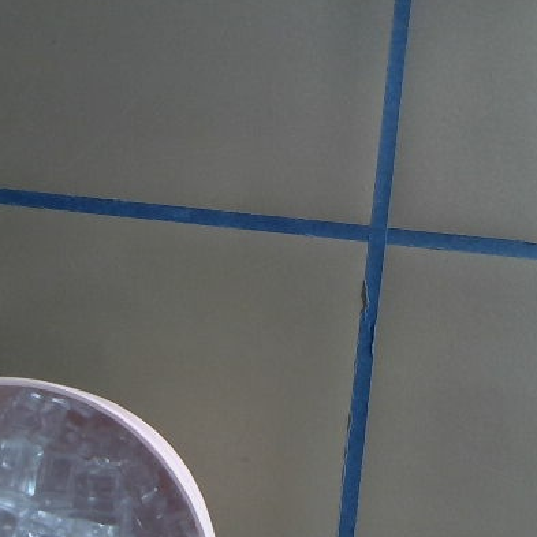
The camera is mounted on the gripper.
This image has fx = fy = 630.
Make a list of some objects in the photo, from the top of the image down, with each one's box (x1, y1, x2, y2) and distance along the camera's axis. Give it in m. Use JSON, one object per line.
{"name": "clear plastic cube", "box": [33, 451, 82, 508], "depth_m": 0.318}
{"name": "clear plastic cube", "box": [74, 460, 126, 523], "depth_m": 0.319}

